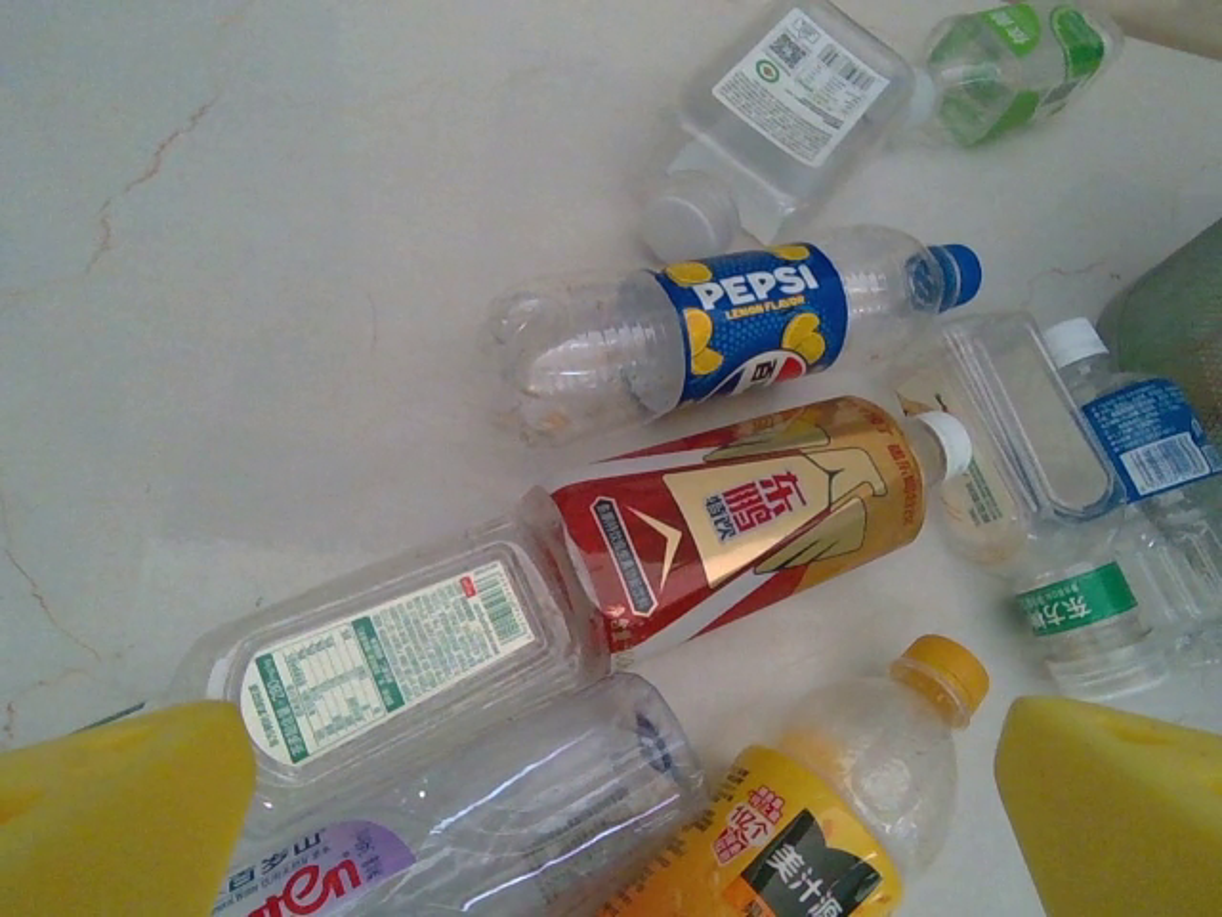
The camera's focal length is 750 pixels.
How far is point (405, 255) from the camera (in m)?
0.321
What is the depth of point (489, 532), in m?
0.230
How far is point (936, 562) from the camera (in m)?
0.333
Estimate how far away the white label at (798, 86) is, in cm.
35.1
